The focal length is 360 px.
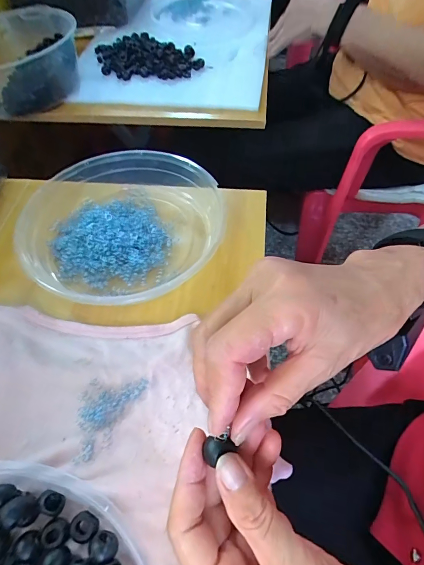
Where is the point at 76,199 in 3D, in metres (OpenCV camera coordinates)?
(-0.161, -0.098, 0.427)

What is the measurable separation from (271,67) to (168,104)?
286 millimetres

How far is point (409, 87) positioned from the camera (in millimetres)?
585

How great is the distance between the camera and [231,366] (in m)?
0.16

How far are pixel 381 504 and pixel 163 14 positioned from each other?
0.96 meters

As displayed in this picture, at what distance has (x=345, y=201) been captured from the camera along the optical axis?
71.7 centimetres

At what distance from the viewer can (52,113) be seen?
2.023 ft

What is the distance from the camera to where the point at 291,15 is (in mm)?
603

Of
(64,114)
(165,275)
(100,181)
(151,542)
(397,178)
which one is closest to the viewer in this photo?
(151,542)

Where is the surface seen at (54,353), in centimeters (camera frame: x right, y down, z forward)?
(-13.9, 6.3, 31.7)

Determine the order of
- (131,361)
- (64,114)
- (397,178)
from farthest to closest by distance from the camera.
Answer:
(397,178)
(64,114)
(131,361)

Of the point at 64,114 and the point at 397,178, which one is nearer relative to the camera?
the point at 64,114

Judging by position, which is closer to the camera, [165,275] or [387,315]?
[387,315]

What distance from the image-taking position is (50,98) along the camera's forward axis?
0.63m

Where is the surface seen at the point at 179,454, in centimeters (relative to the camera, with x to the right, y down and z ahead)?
(-2.5, 12.9, 27.1)

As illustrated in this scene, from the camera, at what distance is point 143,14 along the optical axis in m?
0.78

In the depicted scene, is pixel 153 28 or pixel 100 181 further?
pixel 153 28

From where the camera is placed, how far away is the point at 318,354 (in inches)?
7.04

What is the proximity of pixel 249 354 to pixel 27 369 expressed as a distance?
231mm

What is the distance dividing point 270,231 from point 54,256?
0.81 meters

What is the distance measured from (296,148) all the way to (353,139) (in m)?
0.10

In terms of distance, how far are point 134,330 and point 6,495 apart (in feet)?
0.48

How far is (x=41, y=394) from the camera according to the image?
0.973ft
